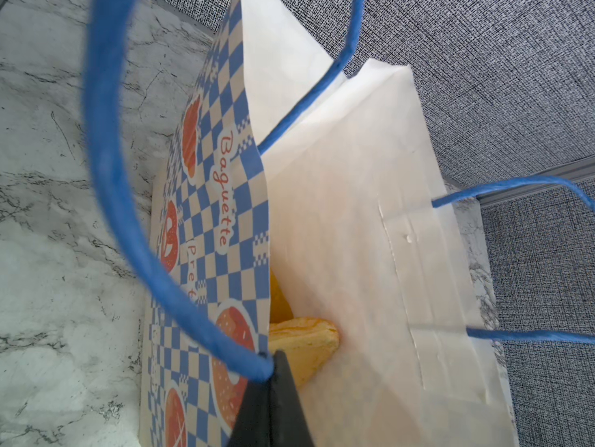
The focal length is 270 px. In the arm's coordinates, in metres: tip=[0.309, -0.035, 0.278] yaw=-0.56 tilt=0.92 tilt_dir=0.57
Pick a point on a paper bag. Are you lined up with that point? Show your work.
Paper bag: pixel (267, 210)
Where the gripper would land if lowered straight down: (261, 368)
Offset right in the image ≈ -0.012 m, ignoring height (the point only appears right of the landing spot because of the viewpoint)
Offset up in the image ≈ 0.044 m
Image right, in the arm's axes = (cos(yaw), sin(yaw)) = (cos(-0.56), sin(-0.56)) = (0.847, -0.531)
Image up, in the arm's axes = (-sin(yaw), cos(yaw)) = (0.531, 0.847)
Move = offset right * image right + offset up * image up = -0.012 * (0.847, -0.531) + 0.044 * (0.531, 0.847) = (0.013, 0.044) m
New position = tip + move = (0.309, -0.035) + (0.013, 0.044) = (0.322, 0.009) m
Length of the move = sqrt(0.013^2 + 0.044^2) = 0.046 m
Lined up (within 0.02 m)? 0.046 >= 0.02, so no
